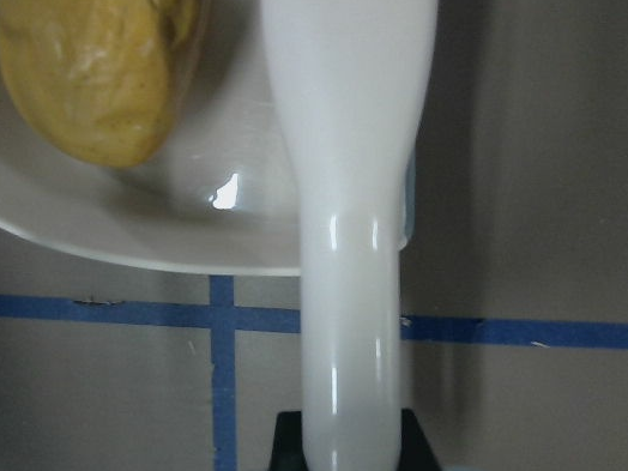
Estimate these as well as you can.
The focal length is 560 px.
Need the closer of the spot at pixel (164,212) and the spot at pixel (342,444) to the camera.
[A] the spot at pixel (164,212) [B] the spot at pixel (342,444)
[B] the spot at pixel (342,444)
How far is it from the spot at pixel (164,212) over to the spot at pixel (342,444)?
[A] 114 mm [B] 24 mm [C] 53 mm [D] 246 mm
[A] 114 mm
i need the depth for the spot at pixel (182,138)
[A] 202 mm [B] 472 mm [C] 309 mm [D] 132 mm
[A] 202 mm
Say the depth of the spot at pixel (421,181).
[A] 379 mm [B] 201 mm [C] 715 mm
[B] 201 mm
